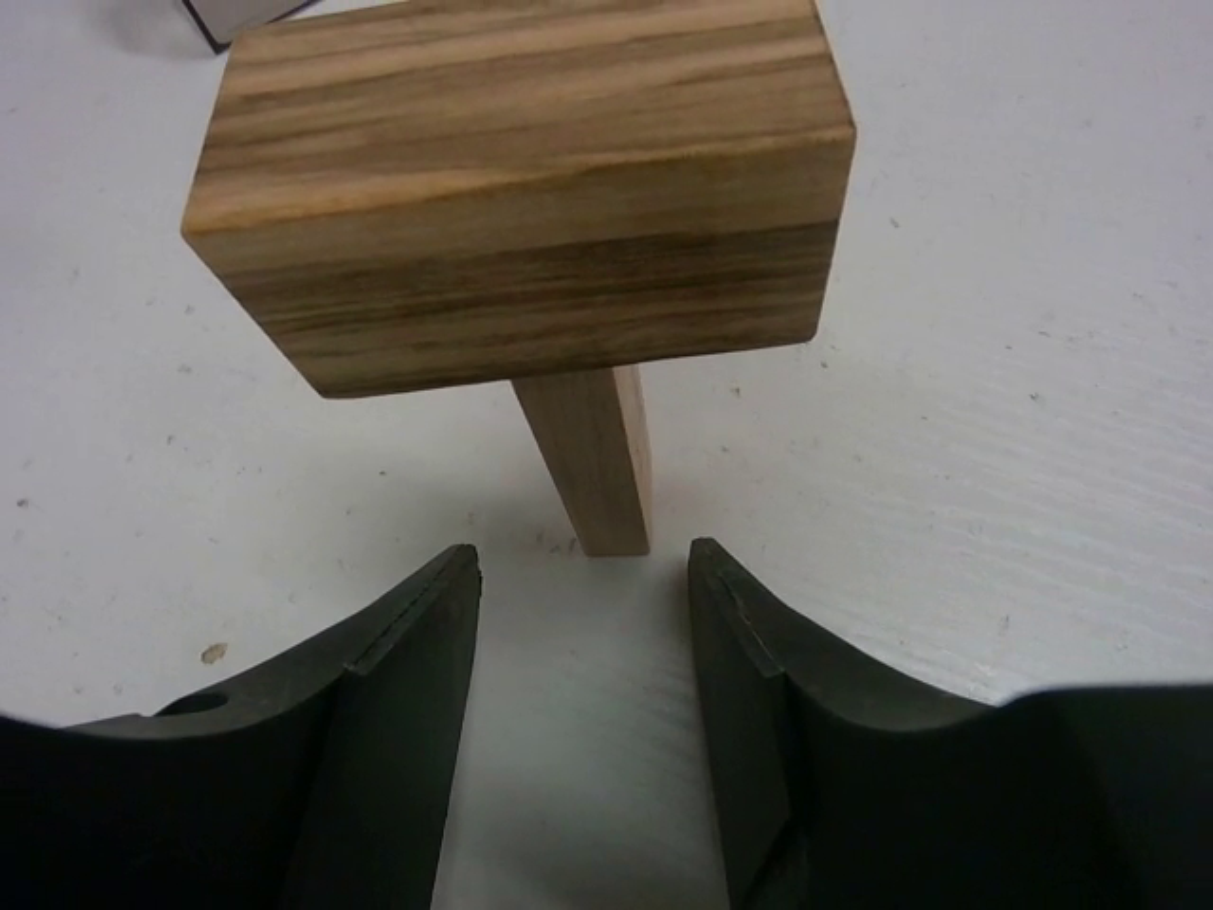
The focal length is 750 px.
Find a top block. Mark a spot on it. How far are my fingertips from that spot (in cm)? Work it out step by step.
Where the fingertips would meet: pixel (583, 557), depth: about 14.9 cm
Top block: pixel (452, 190), depth: about 6.4 cm
Forward = object depth - fingertip depth = 6.4 - 14.9 = -8.5 cm
Right of the fingertips: about -0.8 cm
Down from the fingertips: about -4.2 cm
Distance = sqrt(forward^2 + right^2 + down^2) = sqrt((-8.5)^2 + (-0.8)^2 + (-4.2)^2) = 9.5 cm
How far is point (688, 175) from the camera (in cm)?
6.4
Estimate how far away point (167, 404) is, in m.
0.19
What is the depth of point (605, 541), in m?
0.15
